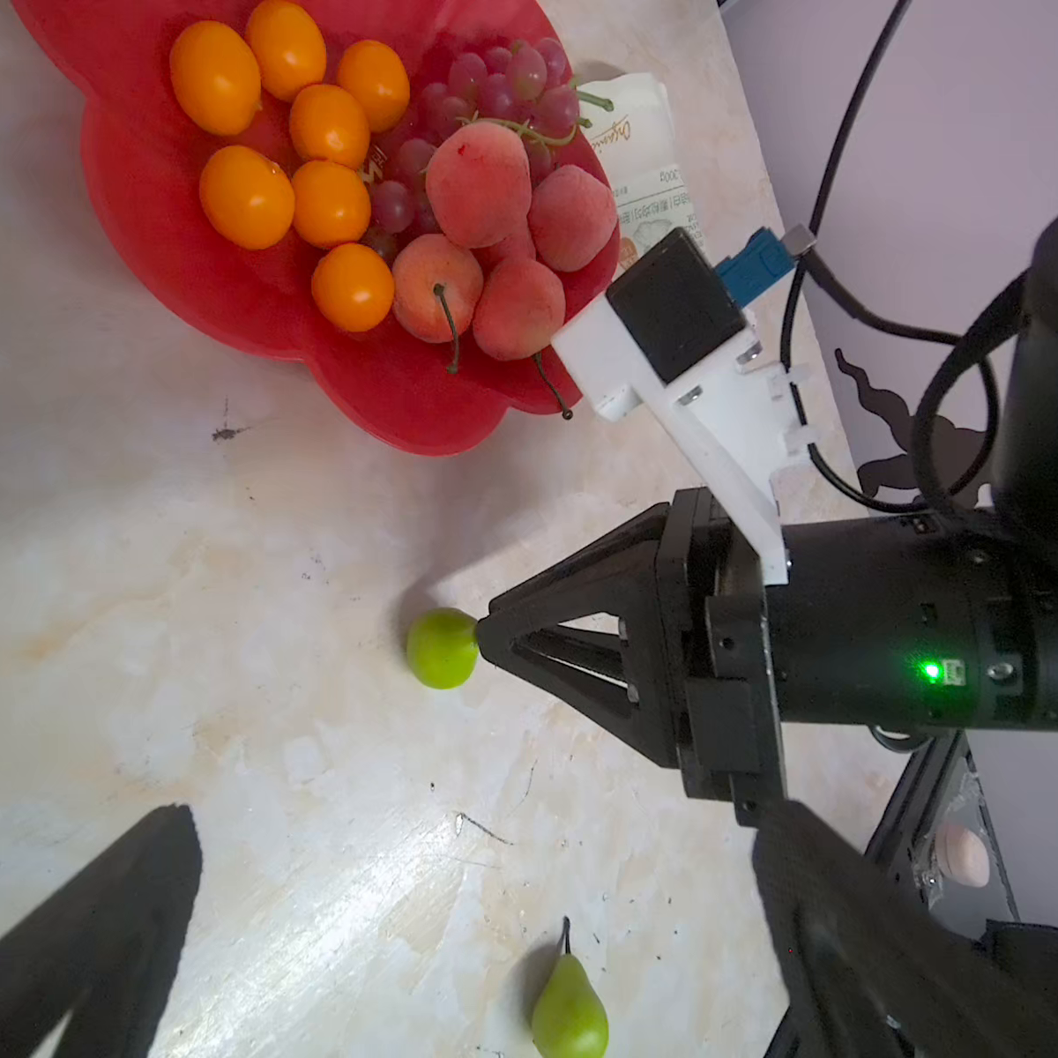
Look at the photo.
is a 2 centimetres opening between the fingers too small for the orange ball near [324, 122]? yes
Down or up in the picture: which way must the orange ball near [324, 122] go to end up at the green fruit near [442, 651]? down
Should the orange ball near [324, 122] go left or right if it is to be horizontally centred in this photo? right
